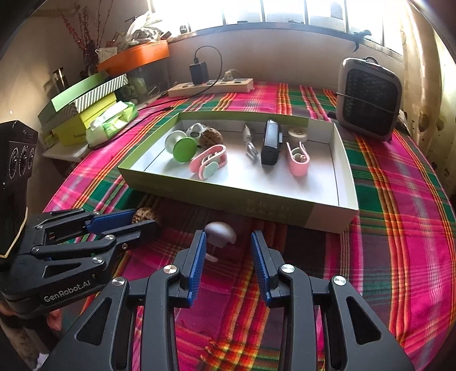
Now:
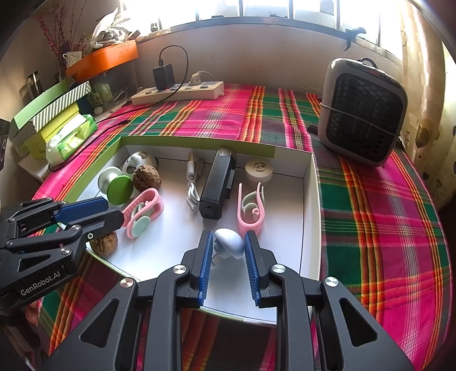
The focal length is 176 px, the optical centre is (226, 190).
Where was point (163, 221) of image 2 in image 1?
[229, 167]
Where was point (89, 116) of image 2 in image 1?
[130, 103]
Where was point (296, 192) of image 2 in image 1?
[325, 151]
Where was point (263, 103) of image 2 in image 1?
[289, 96]
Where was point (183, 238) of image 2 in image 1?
[248, 177]
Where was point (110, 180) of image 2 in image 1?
[177, 140]
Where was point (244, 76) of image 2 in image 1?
[268, 75]
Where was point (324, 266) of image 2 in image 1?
hidden
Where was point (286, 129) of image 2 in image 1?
[311, 114]
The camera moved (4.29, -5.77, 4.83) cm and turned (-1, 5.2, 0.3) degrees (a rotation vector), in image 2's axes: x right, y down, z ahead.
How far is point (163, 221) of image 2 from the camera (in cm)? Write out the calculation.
Match in image 1: (229, 167)
Lens distortion: small
Corrected for the turn = (229, 167) rotated by (1, -5.2, -0.3) degrees = (213, 164)
Parallax in y = 164 - 221 = -57 px
Pixels from centre = 164 - 190 = -26 px
Depth = (focal length · move down - pixels from centre · move ahead) / parallax = (176 · (-5.77) - (-26) · 4.83) / (-57) = (-1015.52 - (-125.58)) / (-57) = -889.94 / (-57) = 15.6 cm
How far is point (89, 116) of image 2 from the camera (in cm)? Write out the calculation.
Match in image 1: (130, 103)
Lens distortion: too large to triangulate
Depth by eye ≈ 30.2 cm
